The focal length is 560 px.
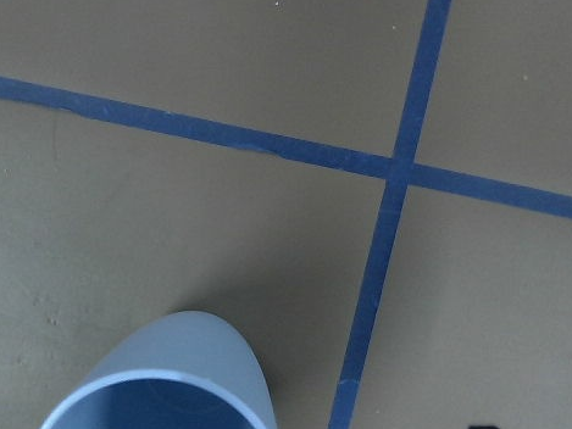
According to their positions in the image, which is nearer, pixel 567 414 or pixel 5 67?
pixel 5 67

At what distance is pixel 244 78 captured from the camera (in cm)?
24.9

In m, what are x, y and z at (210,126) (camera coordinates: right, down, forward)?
(-0.034, -0.039, 0.251)

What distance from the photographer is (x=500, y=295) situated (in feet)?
0.872

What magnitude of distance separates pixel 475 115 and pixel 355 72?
0.056m

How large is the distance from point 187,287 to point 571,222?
178 millimetres

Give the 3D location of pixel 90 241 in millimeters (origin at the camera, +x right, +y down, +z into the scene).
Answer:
(-90, 13, 255)

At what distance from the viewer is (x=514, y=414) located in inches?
10.76

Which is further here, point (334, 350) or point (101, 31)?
point (334, 350)

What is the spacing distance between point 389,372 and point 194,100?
155 millimetres

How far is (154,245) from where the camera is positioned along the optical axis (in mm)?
256

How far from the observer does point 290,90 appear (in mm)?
250

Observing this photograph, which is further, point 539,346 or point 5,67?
point 539,346

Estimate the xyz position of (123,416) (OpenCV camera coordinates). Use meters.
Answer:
(-0.068, 0.085, 0.232)

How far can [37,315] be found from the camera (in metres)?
0.258

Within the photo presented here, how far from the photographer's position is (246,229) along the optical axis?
0.257m

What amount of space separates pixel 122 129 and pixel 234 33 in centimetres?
6.5

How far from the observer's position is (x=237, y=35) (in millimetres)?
247

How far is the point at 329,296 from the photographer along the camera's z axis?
0.262 metres

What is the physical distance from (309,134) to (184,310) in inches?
3.90

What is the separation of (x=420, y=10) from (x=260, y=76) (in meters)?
0.074
